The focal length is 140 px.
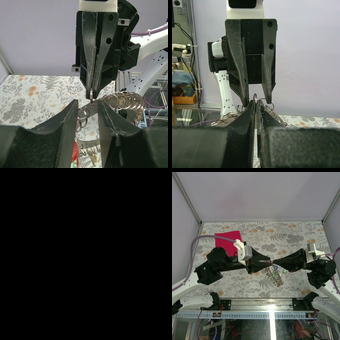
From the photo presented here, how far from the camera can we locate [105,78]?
214mm

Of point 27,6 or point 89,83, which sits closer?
point 89,83

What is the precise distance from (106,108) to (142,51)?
287mm

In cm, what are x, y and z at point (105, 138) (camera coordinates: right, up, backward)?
(1.3, -3.2, -7.9)

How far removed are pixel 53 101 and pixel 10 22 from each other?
0.470 meters

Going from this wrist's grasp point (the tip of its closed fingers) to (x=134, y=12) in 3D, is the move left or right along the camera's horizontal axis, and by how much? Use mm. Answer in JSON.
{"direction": "right", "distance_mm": 93}

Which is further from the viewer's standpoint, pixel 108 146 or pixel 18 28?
pixel 18 28

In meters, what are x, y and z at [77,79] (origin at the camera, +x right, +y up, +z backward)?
(-0.036, 0.028, -0.828)

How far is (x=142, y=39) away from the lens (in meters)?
0.349

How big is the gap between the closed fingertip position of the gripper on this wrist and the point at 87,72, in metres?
0.037

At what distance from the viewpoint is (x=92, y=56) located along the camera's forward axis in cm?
17.3

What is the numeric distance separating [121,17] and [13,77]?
0.851 metres

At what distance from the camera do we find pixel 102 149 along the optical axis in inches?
3.65

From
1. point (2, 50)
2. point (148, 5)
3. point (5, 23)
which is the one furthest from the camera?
point (2, 50)

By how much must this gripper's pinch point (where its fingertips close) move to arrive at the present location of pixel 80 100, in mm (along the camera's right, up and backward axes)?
(-18, -64, -556)

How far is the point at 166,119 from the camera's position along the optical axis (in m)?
1.128

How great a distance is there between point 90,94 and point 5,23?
31.27 inches

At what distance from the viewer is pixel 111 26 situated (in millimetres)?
181

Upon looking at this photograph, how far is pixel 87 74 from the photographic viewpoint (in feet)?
0.533

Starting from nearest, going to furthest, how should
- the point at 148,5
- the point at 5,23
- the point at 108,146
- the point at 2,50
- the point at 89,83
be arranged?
the point at 108,146, the point at 89,83, the point at 148,5, the point at 5,23, the point at 2,50

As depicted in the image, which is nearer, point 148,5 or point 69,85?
point 148,5

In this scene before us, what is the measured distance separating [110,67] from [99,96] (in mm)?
514

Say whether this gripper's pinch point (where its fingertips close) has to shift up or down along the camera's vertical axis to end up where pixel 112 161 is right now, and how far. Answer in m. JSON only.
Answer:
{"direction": "down", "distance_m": 0.018}

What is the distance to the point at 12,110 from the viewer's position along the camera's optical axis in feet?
2.316

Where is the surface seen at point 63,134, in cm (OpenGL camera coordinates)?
(-1.0, -2.5, -6.8)

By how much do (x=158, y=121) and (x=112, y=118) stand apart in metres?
1.248

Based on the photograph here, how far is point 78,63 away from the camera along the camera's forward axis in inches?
9.19
